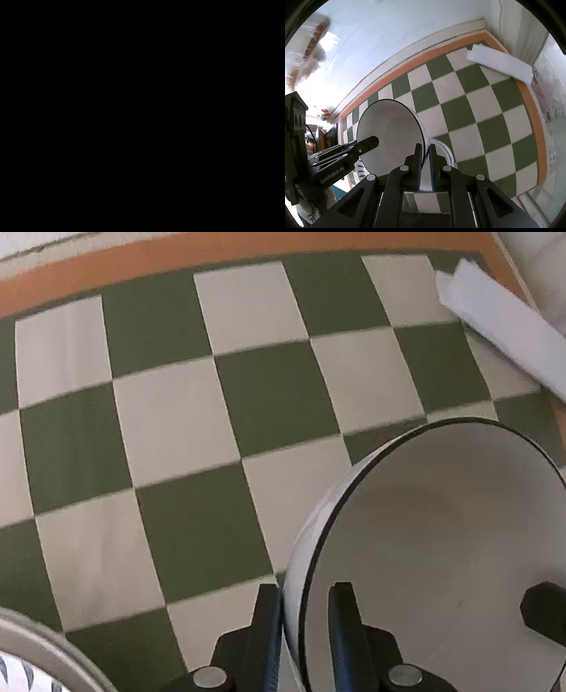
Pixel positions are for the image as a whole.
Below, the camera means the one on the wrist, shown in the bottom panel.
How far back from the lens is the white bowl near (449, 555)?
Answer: 14.2 cm
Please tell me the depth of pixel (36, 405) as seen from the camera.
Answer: 26.8 cm
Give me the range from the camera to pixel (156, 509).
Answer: 27.1 cm
